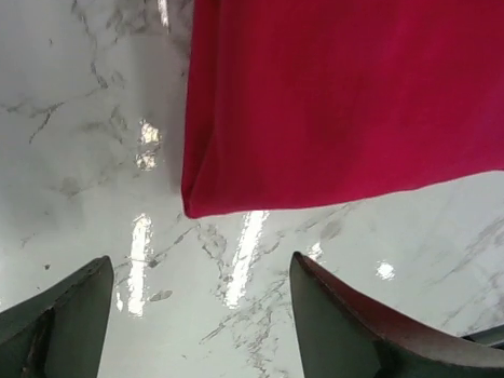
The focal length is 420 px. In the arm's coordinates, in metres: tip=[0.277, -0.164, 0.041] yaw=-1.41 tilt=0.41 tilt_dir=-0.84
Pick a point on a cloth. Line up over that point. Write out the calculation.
Cloth: pixel (354, 75)
Going straight down, the gripper lands at: (171, 211)
Offset right in the picture ≈ 0.054 m
Offset up in the picture ≈ 0.059 m
Picture right, in the arm's axes = (cos(yaw), sin(yaw)) = (cos(-1.41), sin(-1.41)) = (0.160, -0.987)
Picture up, in the arm's axes = (-sin(yaw), cos(yaw)) = (0.987, 0.160)
Move = offset right * picture right + offset up * picture up = 0.054 * (0.160, -0.987) + 0.059 * (0.987, 0.160) = (0.067, -0.044) m
Goal = tip + move = (0.277, -0.164) + (0.067, -0.044) = (0.344, -0.208) m
Length of the move = sqrt(0.067^2 + (-0.044)^2) = 0.080 m
Lined up before the move (within 0.02 m)? 0.080 >= 0.02, so no
